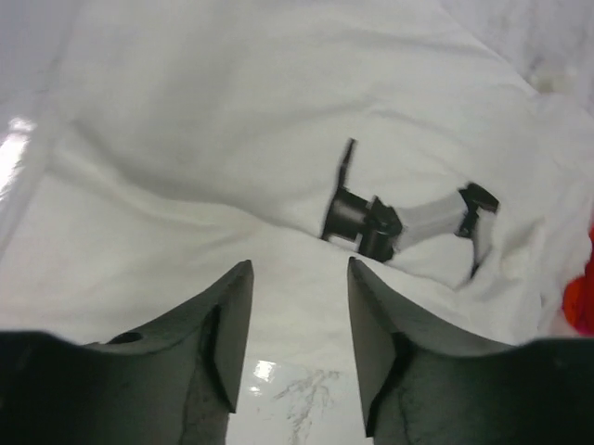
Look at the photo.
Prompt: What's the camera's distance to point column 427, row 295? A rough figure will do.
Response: 15 inches

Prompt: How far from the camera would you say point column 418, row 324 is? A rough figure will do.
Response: 3 inches

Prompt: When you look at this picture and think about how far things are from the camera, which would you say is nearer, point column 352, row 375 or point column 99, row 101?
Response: point column 99, row 101

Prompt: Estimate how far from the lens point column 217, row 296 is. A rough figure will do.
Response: 4 inches

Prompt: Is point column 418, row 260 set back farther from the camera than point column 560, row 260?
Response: no

